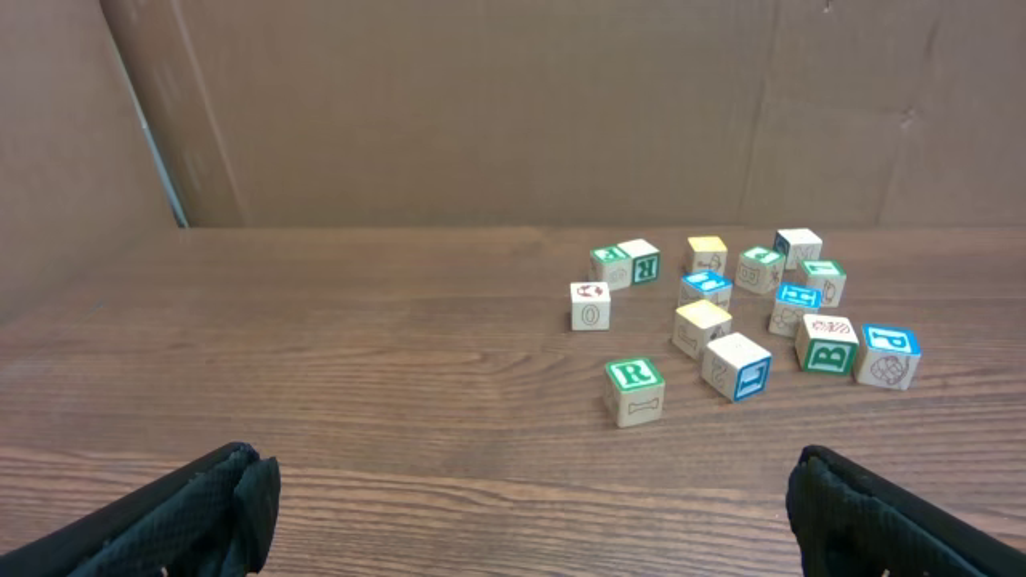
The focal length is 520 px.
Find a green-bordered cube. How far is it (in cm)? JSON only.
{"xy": [635, 390], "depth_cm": 32.0}
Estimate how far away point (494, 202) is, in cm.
63.2
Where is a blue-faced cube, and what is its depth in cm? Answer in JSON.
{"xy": [795, 297], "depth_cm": 39.7}
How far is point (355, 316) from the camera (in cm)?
46.9
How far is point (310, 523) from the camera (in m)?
0.284
